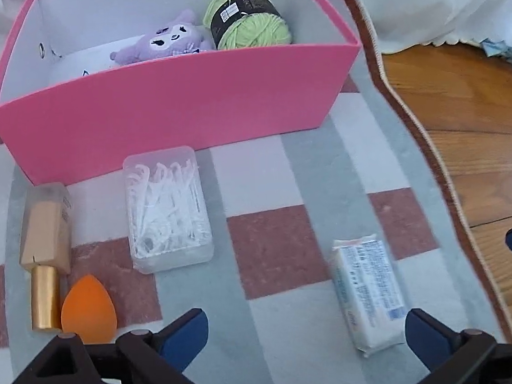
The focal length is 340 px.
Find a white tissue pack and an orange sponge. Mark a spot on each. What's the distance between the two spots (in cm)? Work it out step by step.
White tissue pack: at (367, 292), depth ≈ 24.3 cm
Orange sponge: at (86, 309), depth ≈ 17.8 cm
Difference in the image plane ≈ 18.6 cm
Depth difference = 24.3 - 17.8 = 6.5 cm
Total distance = √(difference in the image plane² + depth difference²) = √(18.6² + 6.5²) = 19.7 cm
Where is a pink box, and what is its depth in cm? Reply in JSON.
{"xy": [174, 91], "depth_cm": 20.6}
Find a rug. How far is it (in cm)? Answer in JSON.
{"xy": [295, 181], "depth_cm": 29.7}
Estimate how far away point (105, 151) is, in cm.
22.6
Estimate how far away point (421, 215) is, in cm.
31.9
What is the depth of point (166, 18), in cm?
31.7
